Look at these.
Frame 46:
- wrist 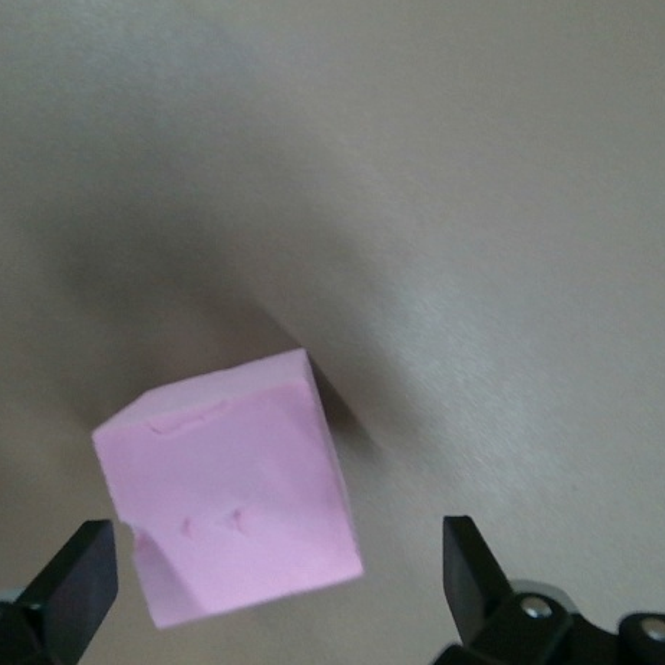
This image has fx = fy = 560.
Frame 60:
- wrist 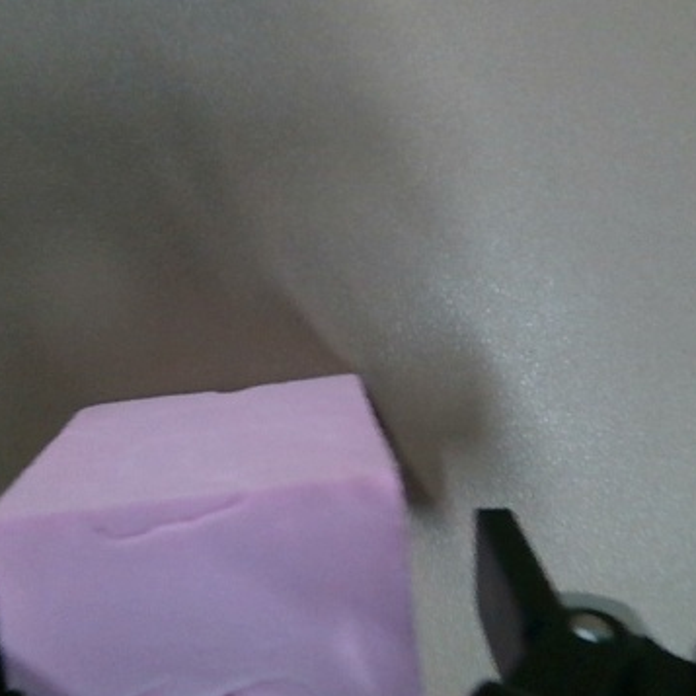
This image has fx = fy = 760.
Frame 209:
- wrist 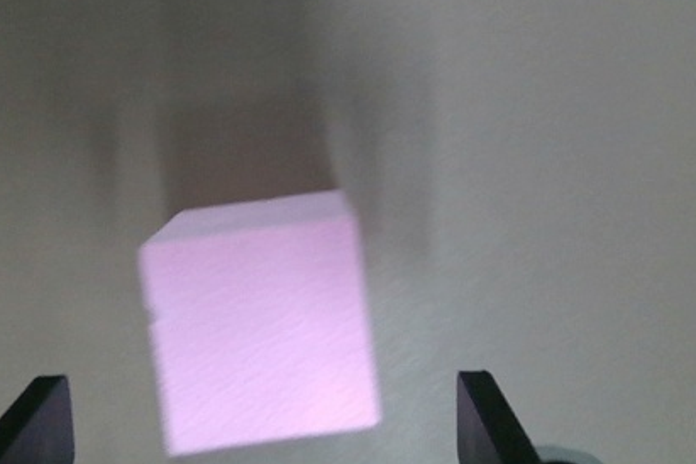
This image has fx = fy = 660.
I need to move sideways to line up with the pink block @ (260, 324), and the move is 2 mm to the left.
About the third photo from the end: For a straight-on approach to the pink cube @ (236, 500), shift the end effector 11 mm to the left and 15 mm up.
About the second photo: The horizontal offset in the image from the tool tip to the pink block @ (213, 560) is 5 mm to the left.
